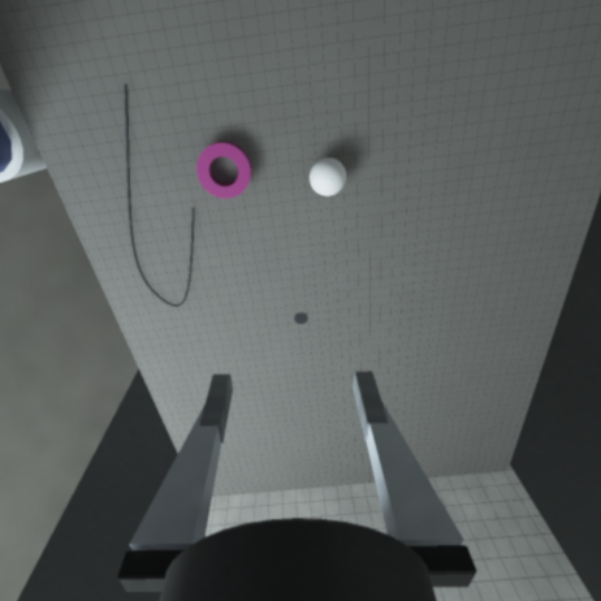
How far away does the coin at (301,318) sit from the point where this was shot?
Its depth is about 19.0 inches.

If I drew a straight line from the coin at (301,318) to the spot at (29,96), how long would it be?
Around 15.7 inches, point to point.

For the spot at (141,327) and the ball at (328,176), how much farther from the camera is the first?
Estimated 5.5 inches.

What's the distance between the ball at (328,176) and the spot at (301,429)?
Best guess: 18.0 inches.

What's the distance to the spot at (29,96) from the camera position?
12.6 inches or so.

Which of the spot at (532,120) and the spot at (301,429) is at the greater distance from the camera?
My answer is the spot at (301,429).

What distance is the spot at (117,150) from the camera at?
The spot at (117,150) sits about 13.8 inches away.

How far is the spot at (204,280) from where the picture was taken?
Roughly 17.5 inches from the viewpoint.

